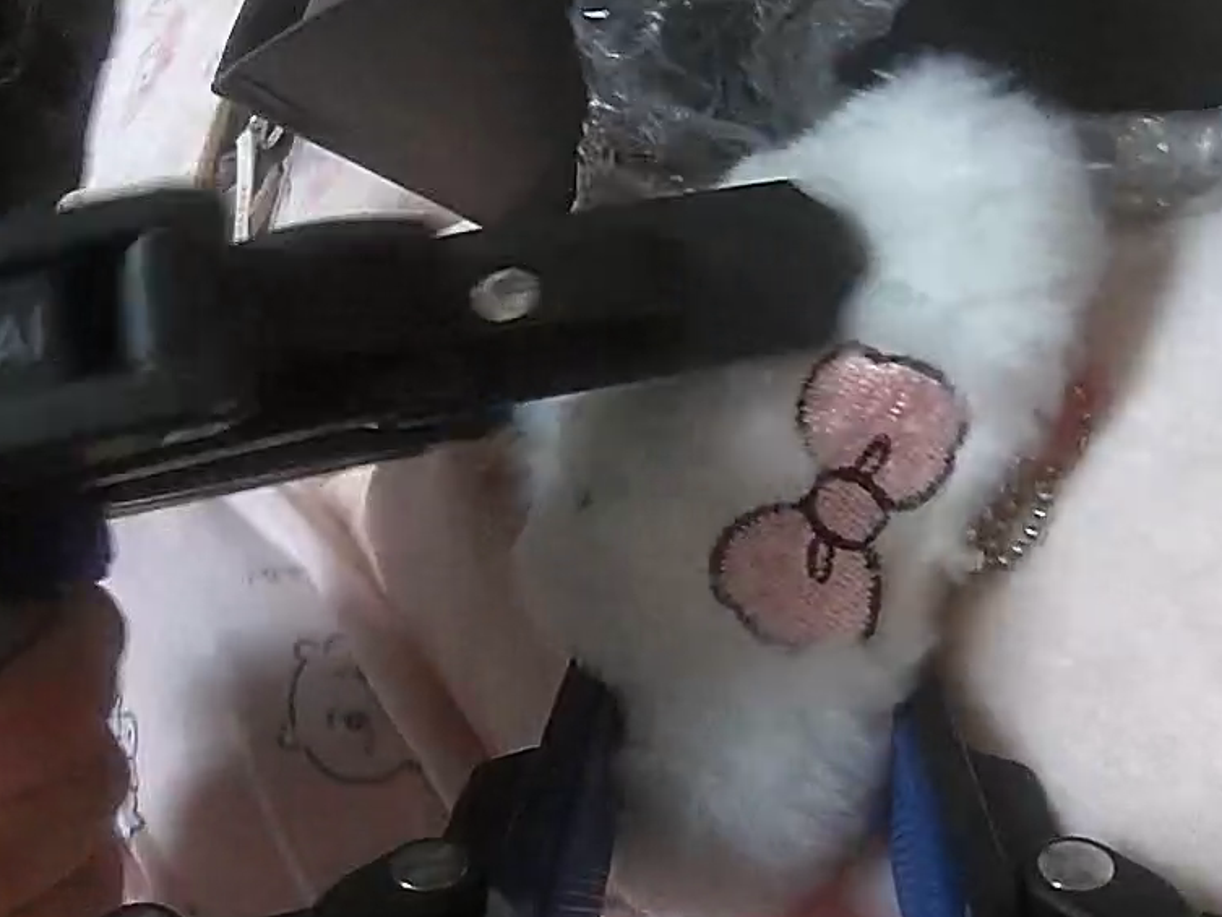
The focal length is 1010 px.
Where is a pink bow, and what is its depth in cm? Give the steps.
Position in the image: (883, 422)
Edges: (769, 641), (904, 358)
Apparent span = √((904 − 769)² + (641 − 358)²) = 314 px
Actual span ≈ 3.5 cm
Distance from the camera = focal length × actual span ÷ apparent span = 1010 × 3.5 ÷ 314 = 11.3 cm
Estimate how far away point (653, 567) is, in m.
0.12
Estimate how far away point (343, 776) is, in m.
0.17
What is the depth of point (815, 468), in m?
0.11
